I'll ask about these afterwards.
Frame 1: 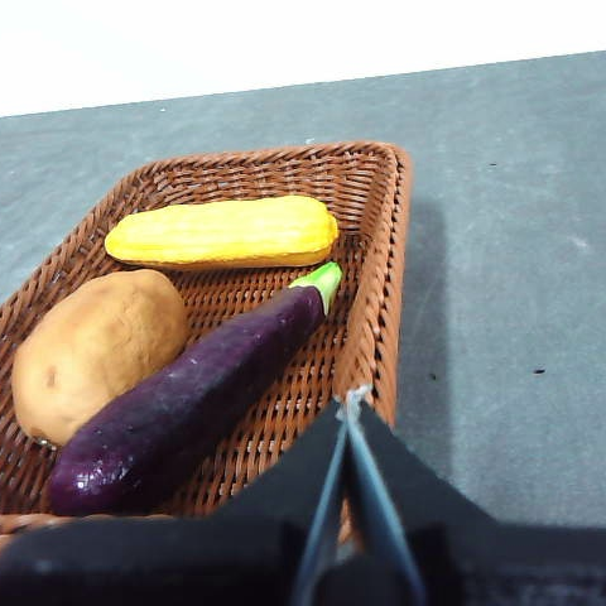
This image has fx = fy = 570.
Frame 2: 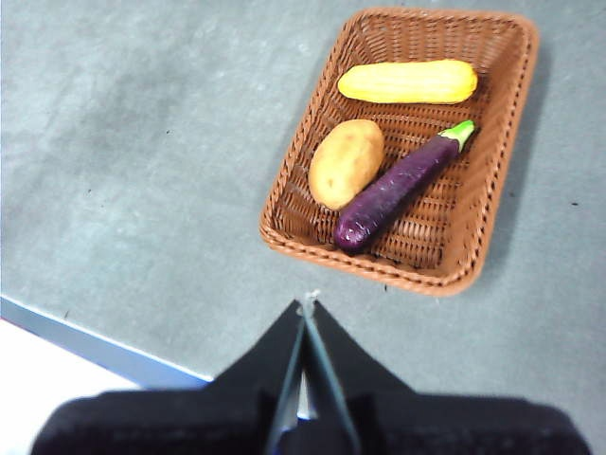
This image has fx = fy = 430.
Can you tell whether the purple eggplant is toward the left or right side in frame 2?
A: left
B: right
B
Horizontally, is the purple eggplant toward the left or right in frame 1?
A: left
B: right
A
